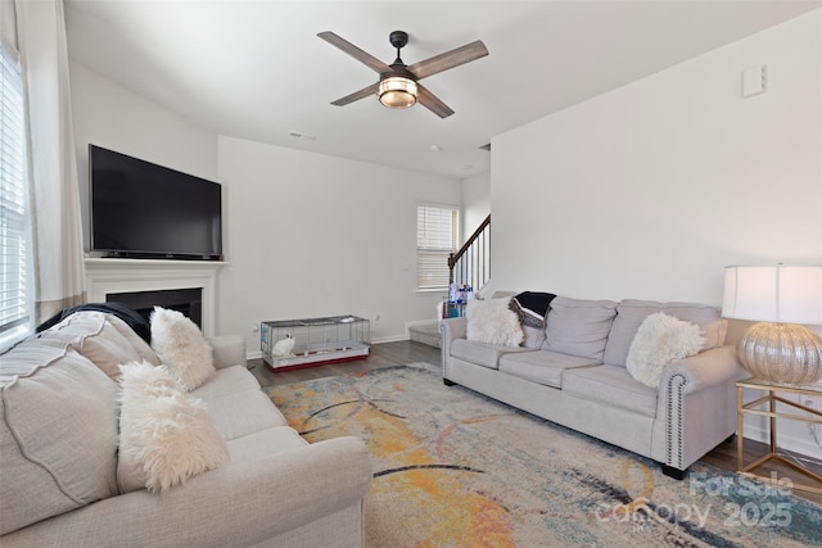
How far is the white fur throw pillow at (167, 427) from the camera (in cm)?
97.8
